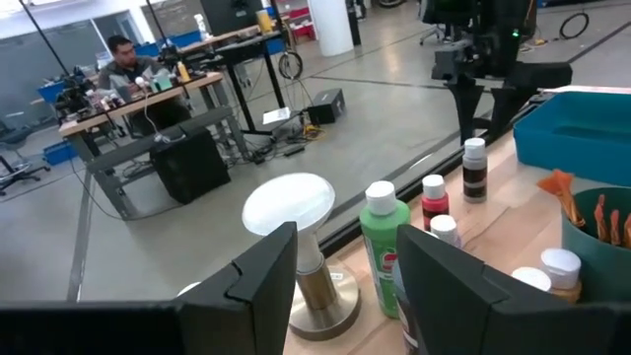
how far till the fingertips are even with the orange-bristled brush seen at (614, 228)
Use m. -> 0.107 m.
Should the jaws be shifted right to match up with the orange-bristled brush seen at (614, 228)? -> Yes.
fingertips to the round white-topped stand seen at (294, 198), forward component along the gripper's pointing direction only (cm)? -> I'd say 19.1 cm.
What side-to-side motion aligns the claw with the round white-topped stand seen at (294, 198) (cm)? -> Close to 3.4 cm to the left.
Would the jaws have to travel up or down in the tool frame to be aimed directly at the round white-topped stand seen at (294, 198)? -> Shift down.
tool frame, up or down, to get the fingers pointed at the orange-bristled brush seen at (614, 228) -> Move the gripper down.
